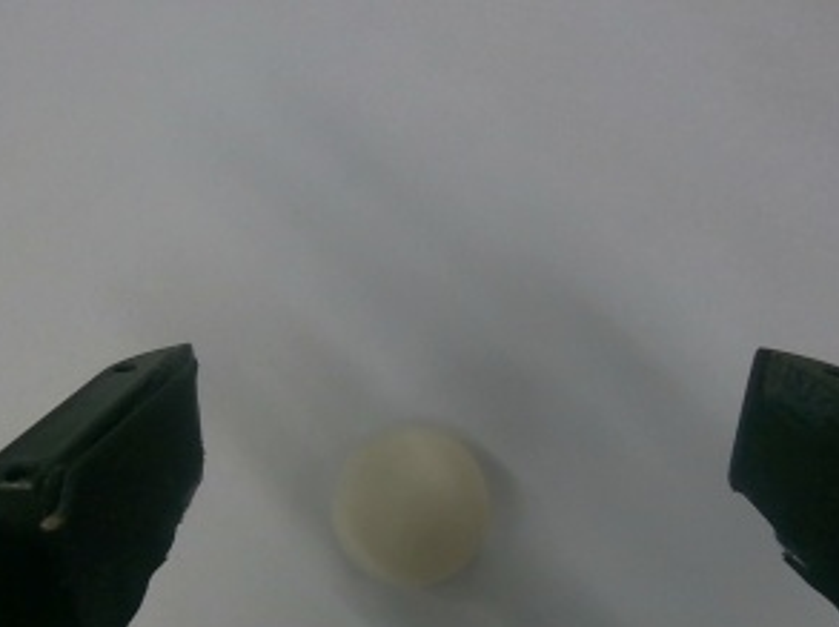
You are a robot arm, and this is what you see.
The cream ball is roughly 5 cm across.
